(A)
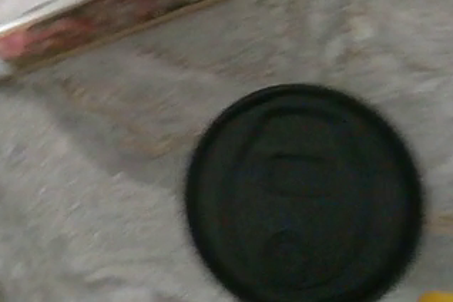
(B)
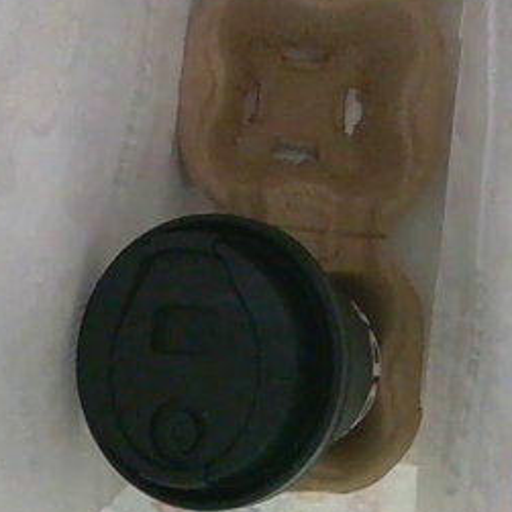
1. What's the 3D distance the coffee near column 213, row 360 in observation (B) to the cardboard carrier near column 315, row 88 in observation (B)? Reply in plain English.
The distance separating the coffee near column 213, row 360 in observation (B) and the cardboard carrier near column 315, row 88 in observation (B) is roughly 16.9cm.
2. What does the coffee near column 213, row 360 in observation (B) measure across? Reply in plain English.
The coffee near column 213, row 360 in observation (B) is approximately 8.7cm in width.
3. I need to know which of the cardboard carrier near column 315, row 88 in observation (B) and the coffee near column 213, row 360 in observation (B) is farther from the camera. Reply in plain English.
Measured from the camera, the farther of the cardboard carrier near column 315, row 88 in observation (B) and the coffee near column 213, row 360 in observation (B) is the cardboard carrier.
